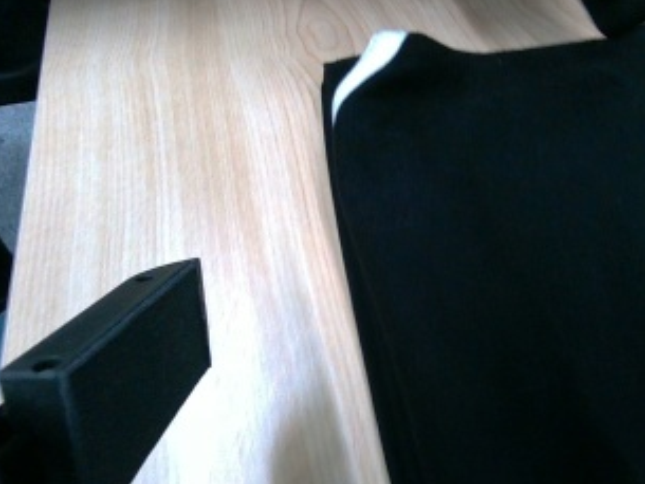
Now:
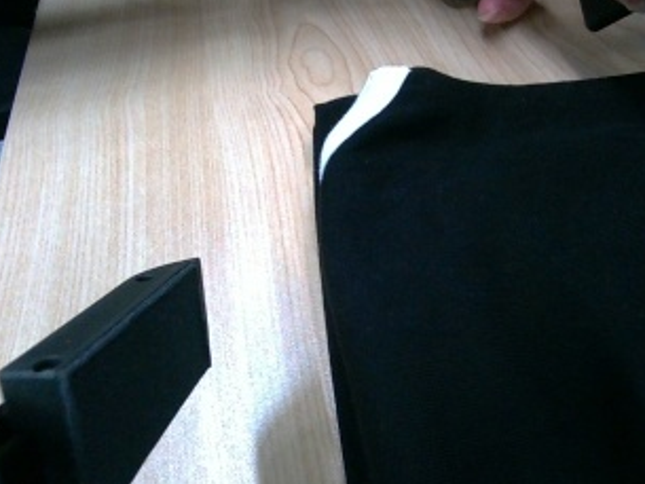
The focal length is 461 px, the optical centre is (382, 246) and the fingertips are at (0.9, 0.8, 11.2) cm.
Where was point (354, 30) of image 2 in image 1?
[353, 2]
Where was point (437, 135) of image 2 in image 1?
[429, 89]
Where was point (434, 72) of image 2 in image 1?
[426, 38]
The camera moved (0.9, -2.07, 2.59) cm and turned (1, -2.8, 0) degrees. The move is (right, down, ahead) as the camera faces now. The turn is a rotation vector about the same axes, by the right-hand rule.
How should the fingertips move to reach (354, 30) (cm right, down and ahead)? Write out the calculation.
Match in image 1: (353, 2)
Lens distortion: small
Without the rotation = (353, 2) rotated by (-1, 2.8, 0) degrees = (376, 13)
Shift in x = 376 - 354 = 22 px
Pixels from centre = 376 - 382 = -6 px
Depth = (focal length × move right - pixels from centre × move ahead) / shift = (461 × 0.9 - (-6) × 2.59) / 22 = (414.9 - (-15.54)) / 22 = 430.44 / 22 = 19.6 cm
Right of the camera = (x - centre x) × depth / focal length = (354 - 382) × 19.6 / 461 = -1.2 cm
Down from the camera = (y - centre y) × depth / focal length = (30 - 246) × 19.6 / 461 = -9.2 cm
Offset = (right, down, depth) - fingertips = (-1.2, -9.2, 19.6) - (0.9, 0.8, 11.2) = (-2.1, -10.0, 8.4) cm
Between the fingers? no
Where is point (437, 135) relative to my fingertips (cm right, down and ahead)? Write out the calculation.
Match in image 1: (429, 89)
Lens distortion: small
Without the rotation = (429, 89) rotated by (-1, 2.8, 0) degrees = (452, 97)
Shift in y = 97 - 135 = -38 px
Pixels from centre = 97 - 246 = -149 px
Depth = (focal length × move down - pixels from centre × move ahead) / shift = (461 × (-2.07) - (-149) × 2.59) / (-38) = (-954.27 - (-385.91)) / (-38) = -568.36 / (-38) = 15.0 cm
Right of the camera = (x - centre x) × depth / focal length = (437 - 382) × 15.0 / 461 = 1.8 cm
Down from the camera = (y - centre y) × depth / focal length = (135 - 246) × 15.0 / 461 = -3.6 cm
Offset = (right, down, depth) - fingertips = (1.8, -3.6, 15.0) - (0.9, 0.8, 11.2) = (0.9, -4.4, 3.8) cm
Between the fingers? no
